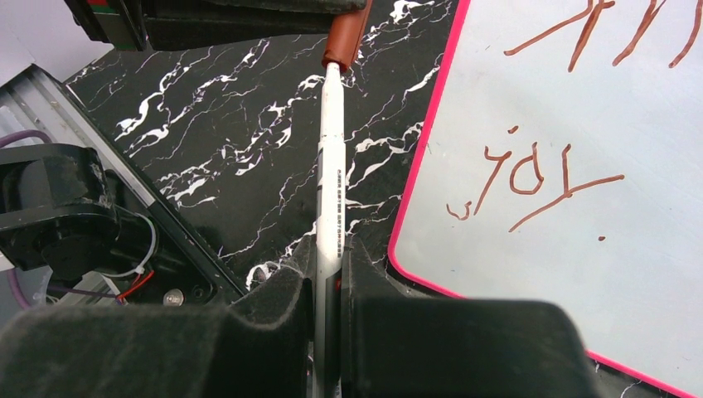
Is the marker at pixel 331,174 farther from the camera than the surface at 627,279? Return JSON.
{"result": false}
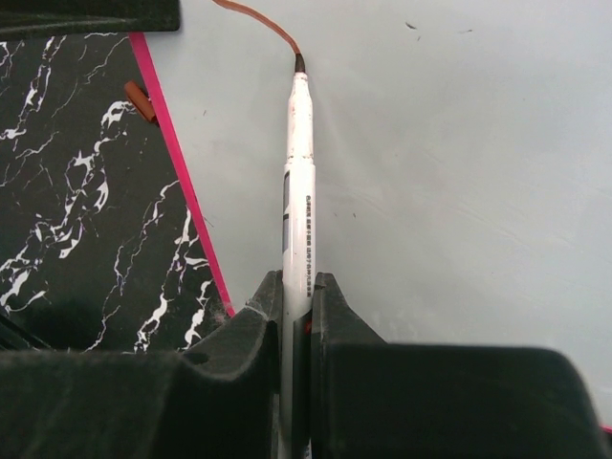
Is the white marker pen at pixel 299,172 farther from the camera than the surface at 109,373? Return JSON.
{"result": true}
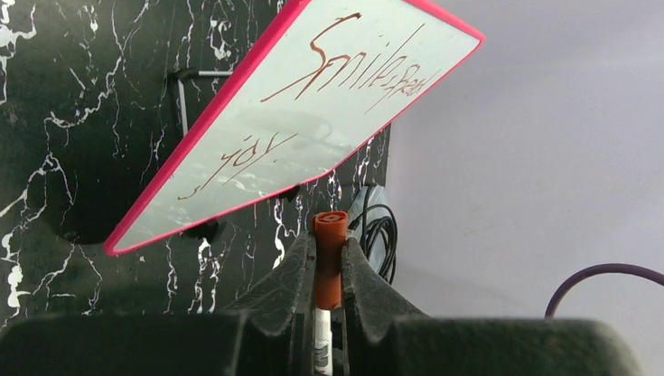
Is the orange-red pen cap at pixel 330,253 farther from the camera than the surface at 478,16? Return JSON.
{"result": false}
